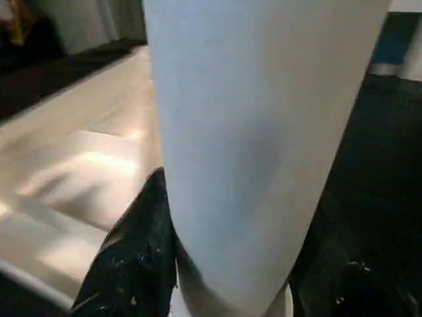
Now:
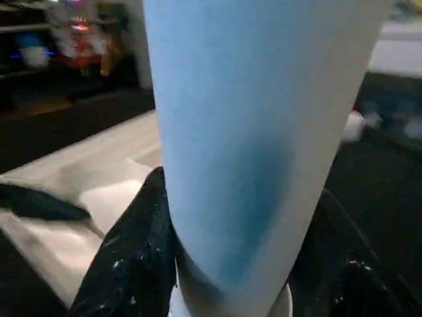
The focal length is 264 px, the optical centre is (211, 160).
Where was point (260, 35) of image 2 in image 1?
out of view
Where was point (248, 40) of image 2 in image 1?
out of view
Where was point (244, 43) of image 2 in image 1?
out of view
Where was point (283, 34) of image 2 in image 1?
out of view
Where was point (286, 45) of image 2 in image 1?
out of view
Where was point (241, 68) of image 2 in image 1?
out of view
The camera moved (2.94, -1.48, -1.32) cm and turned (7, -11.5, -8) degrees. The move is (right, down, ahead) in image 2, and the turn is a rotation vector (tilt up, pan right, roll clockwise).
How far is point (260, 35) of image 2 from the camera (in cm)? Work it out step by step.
Match in image 1: out of view, so can't triangulate
Estimated depth ≈ 3.9 cm
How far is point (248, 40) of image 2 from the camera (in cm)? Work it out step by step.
Match in image 1: out of view, so can't triangulate
Estimated depth ≈ 3.9 cm
